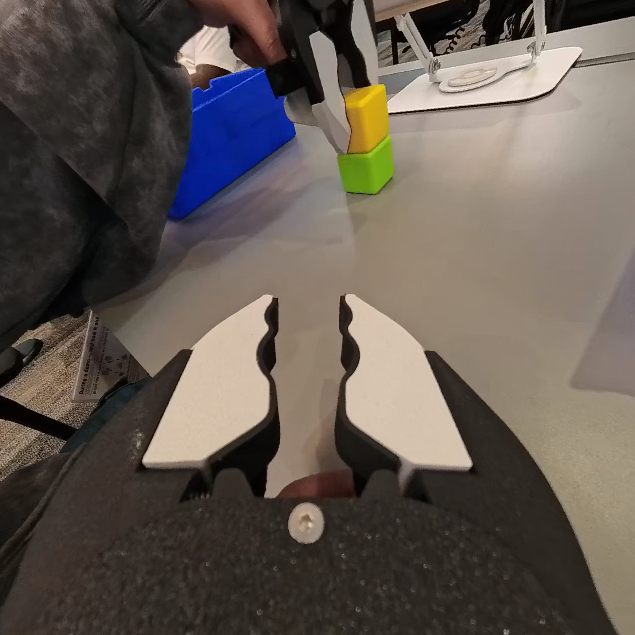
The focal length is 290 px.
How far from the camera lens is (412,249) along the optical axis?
240 millimetres

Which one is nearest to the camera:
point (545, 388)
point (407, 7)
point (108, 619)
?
point (108, 619)

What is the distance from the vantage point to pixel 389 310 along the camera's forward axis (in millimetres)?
205

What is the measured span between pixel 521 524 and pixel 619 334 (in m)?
0.155

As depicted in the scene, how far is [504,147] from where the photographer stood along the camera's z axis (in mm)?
301

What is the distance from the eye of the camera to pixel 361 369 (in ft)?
0.284

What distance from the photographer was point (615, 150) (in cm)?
24.9

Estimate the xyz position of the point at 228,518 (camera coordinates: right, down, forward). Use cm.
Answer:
(-1.5, 3.4, 4.9)

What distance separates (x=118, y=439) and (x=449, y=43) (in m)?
3.584

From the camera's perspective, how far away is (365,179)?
30.1 centimetres

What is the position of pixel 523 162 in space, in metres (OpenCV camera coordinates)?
(0.187, -0.141, 0.275)

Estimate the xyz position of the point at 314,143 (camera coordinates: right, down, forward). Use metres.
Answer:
(-0.007, -0.276, 0.470)

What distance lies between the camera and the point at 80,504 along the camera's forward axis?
53 millimetres

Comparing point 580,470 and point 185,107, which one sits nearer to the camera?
point 580,470

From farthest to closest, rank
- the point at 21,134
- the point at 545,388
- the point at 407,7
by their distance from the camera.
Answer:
the point at 407,7
the point at 21,134
the point at 545,388

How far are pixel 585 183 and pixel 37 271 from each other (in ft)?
1.531

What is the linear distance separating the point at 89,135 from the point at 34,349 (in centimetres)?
202.1

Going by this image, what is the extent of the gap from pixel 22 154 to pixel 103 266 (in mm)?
115

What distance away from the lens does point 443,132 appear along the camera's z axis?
364 mm

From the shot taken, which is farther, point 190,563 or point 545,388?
point 545,388

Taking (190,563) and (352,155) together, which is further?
(352,155)

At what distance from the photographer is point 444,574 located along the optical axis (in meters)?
0.044

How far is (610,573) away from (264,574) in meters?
0.132
